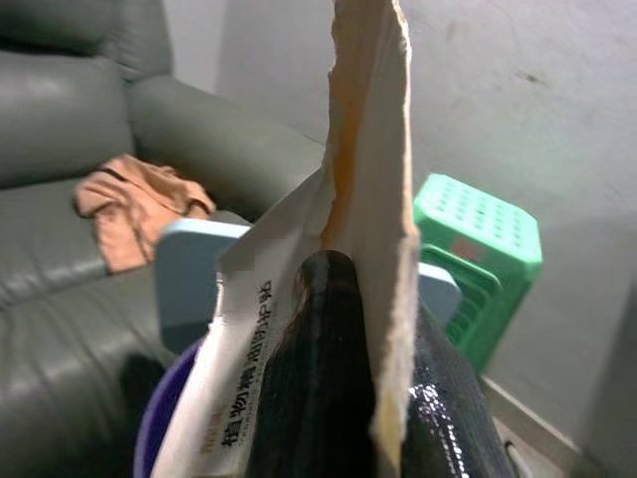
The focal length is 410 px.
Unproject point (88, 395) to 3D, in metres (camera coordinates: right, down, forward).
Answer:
(-0.286, 0.189, 0.490)

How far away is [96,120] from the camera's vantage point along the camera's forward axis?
85.0 cm

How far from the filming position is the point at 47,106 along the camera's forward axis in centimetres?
80.5

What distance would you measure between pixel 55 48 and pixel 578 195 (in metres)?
1.157

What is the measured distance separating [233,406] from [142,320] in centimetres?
50.7

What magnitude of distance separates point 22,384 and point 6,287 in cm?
18.4

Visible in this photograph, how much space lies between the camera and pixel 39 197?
771 millimetres

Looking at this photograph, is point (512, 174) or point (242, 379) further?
point (512, 174)

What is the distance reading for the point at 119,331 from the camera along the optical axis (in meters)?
0.544

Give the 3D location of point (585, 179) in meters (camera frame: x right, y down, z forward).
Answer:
(0.576, -0.134, 0.883)

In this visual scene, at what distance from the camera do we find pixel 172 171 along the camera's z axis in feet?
2.835

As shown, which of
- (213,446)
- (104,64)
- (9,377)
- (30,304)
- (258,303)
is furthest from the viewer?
(104,64)

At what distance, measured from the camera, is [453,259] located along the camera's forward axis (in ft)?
2.487

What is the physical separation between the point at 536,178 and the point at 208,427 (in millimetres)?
997

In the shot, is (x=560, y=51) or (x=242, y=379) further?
(x=560, y=51)

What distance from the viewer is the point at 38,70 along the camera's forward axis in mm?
804

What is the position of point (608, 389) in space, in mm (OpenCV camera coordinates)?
(692, 361, 978)

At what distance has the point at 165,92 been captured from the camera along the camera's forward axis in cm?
92.3

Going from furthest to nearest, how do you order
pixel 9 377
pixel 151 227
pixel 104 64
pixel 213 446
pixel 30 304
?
1. pixel 104 64
2. pixel 151 227
3. pixel 30 304
4. pixel 9 377
5. pixel 213 446

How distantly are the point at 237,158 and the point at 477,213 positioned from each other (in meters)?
0.497

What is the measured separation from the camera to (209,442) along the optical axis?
0.369 ft

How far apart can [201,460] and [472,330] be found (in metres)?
0.768
